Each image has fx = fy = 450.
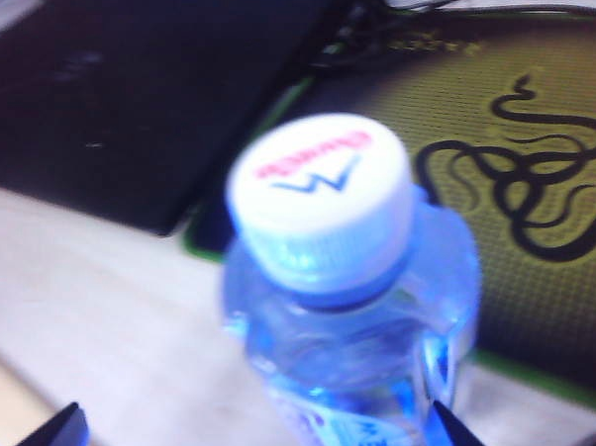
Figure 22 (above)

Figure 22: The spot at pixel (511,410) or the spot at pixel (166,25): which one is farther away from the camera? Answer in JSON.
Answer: {"result": "spot at pixel (166,25)"}
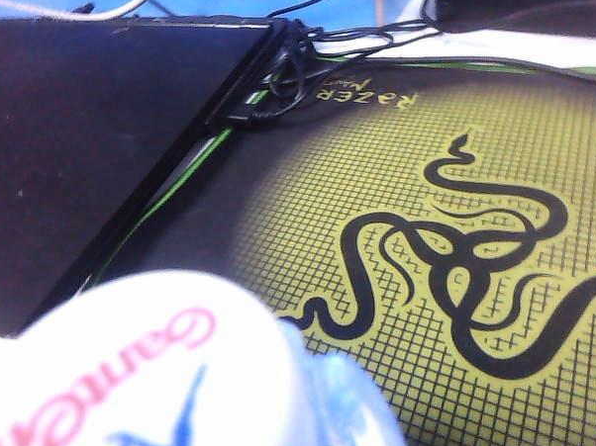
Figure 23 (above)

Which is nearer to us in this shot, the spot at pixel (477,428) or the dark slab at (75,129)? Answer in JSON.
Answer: {"result": "spot at pixel (477,428)"}
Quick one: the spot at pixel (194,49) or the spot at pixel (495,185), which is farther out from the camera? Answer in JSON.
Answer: {"result": "spot at pixel (194,49)"}
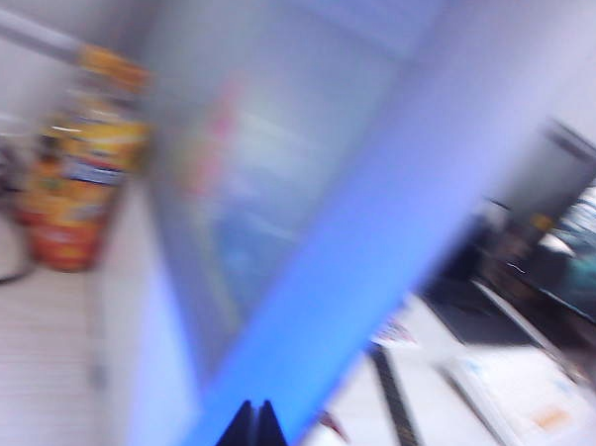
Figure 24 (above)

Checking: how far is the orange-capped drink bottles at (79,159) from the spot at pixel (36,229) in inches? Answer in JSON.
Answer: {"result_in": 3.7}
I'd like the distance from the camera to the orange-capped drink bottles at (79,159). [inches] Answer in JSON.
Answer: {"result_in": 17.3}
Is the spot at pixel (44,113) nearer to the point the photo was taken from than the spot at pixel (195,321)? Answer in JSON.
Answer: {"result": false}
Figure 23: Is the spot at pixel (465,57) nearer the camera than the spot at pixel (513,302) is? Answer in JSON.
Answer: {"result": false}
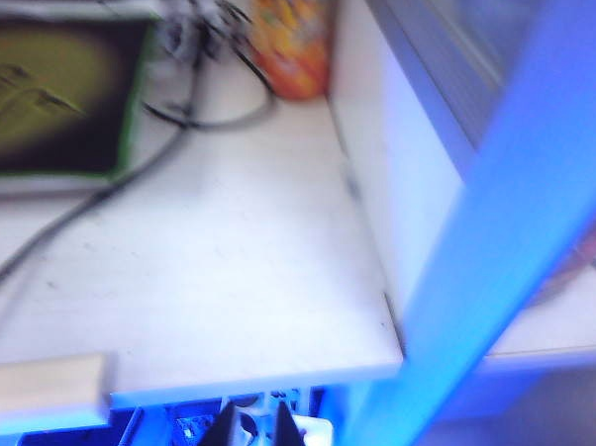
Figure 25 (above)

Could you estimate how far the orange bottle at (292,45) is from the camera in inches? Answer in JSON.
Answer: {"result_in": 17.5}
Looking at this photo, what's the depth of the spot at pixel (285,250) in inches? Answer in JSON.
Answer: {"result_in": 13.5}
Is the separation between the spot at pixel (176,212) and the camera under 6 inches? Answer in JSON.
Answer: {"result": false}
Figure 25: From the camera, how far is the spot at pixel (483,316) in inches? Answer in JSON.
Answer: {"result_in": 8.0}
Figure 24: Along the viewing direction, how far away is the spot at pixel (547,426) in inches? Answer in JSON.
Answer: {"result_in": 24.4}
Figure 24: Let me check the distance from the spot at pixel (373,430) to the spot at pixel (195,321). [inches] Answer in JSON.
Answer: {"result_in": 12.2}
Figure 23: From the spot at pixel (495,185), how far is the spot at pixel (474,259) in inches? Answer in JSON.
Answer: {"result_in": 1.8}
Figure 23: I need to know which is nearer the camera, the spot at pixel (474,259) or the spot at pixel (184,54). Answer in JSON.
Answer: {"result": "spot at pixel (474,259)"}
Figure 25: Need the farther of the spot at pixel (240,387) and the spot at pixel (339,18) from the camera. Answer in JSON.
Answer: {"result": "spot at pixel (339,18)"}
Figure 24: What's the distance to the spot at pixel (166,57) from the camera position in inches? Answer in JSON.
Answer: {"result_in": 20.1}
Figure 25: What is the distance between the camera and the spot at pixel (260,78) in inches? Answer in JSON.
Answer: {"result_in": 20.0}
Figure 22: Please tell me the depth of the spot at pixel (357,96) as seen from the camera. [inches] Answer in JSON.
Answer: {"result_in": 11.1}
